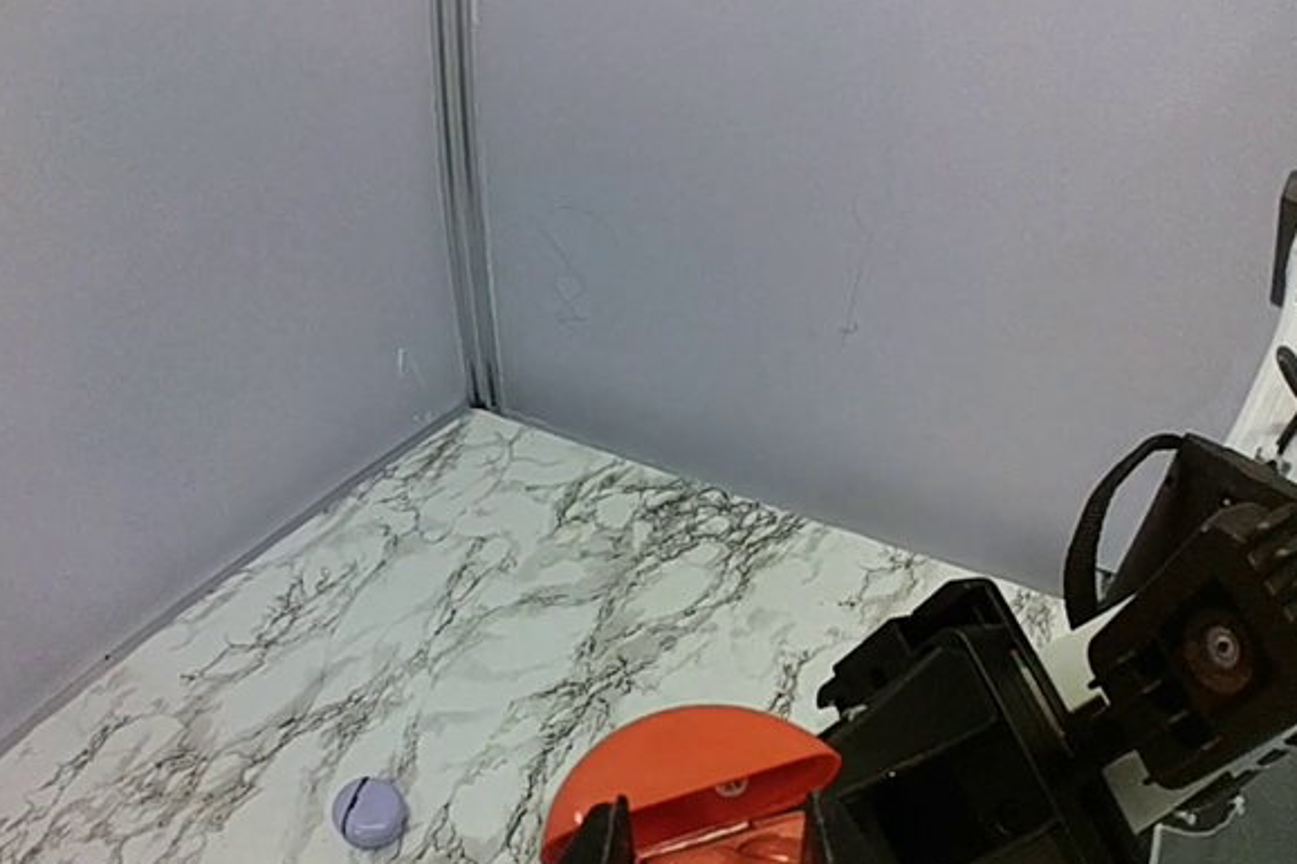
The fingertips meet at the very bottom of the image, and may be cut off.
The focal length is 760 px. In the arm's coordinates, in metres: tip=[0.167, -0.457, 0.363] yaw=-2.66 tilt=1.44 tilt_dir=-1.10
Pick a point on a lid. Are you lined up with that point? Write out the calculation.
Lid: pixel (694, 768)
Spot straight below the gripper: below the image
Error right in the image ≈ -0.002 m
Error up in the image ≈ 0.010 m
Image right, in the arm's axes = (cos(yaw), sin(yaw)) = (cos(-2.66), sin(-2.66)) = (-0.886, -0.463)
Image up, in the arm's axes = (-sin(yaw), cos(yaw)) = (0.463, -0.886)
Move = error right × image right + error up × image up = -0.002 × (-0.886, -0.463) + 0.010 × (0.463, -0.886) = (0.006, -0.008) m
New position = tip + move = (0.167, -0.457) + (0.006, -0.008) = (0.173, -0.465) m
Distance to move = √(0.006² + (-0.008)²) = 0.010 m
Lined up (within 0.02 m)? 0.010 < 0.02, so yes
